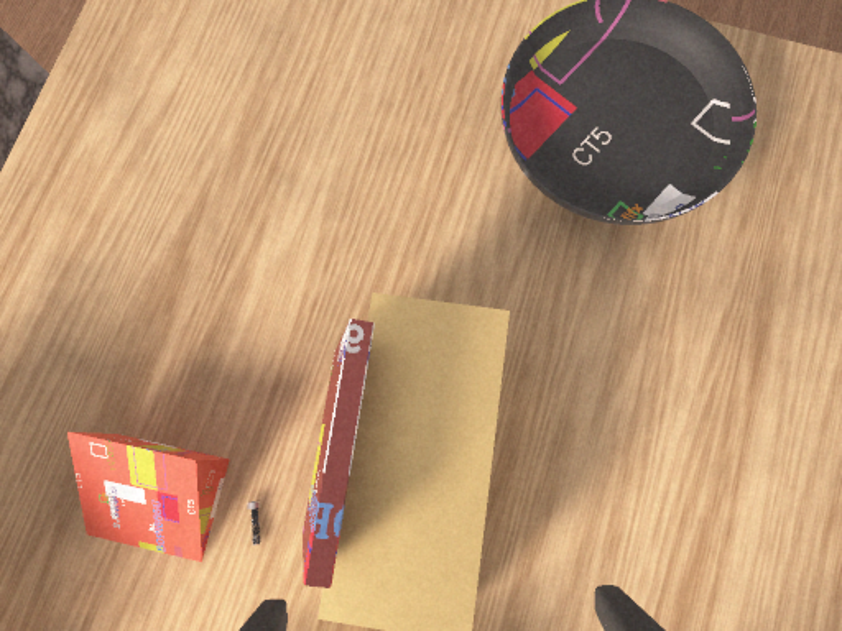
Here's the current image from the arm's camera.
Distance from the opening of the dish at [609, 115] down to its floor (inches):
0.7
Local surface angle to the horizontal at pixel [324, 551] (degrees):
13
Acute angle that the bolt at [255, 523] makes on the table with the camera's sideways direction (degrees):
83
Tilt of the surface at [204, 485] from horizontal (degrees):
89
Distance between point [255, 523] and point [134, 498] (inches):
2.1
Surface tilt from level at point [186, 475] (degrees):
41
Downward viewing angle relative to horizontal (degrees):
77
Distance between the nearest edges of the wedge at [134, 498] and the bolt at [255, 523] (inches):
0.6
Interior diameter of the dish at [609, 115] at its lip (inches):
4.7
